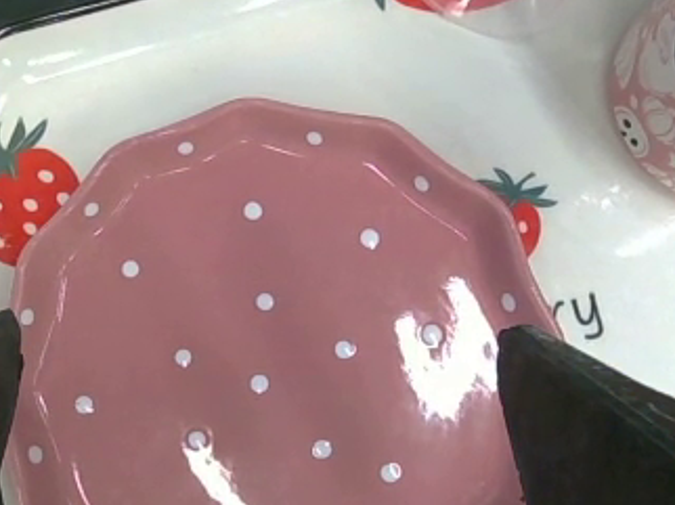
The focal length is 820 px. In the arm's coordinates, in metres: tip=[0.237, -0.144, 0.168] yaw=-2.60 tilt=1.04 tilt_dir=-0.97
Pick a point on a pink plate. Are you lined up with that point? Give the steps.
Pink plate: at (227, 225)
Going straight down, the gripper lands at: (300, 356)
Gap right in the picture: about -0.027 m
Gap up in the picture: about 0.048 m
Picture right, in the arm's axes = (cos(yaw), sin(yaw)) = (cos(-2.60), sin(-2.60)) = (-0.857, -0.516)
Picture up, in the arm's axes = (-sin(yaw), cos(yaw)) = (0.516, -0.857)
Move = gap right * picture right + gap up * picture up = -0.027 * (-0.857, -0.516) + 0.048 * (0.516, -0.857) = (0.048, -0.027) m
Target = tip + move = (0.237, -0.144) + (0.048, -0.027) = (0.285, -0.171) m
Length of the move = sqrt(0.048^2 + (-0.027)^2) = 0.055 m
Lined up (within 0.02 m)? 0.055 >= 0.02, so no
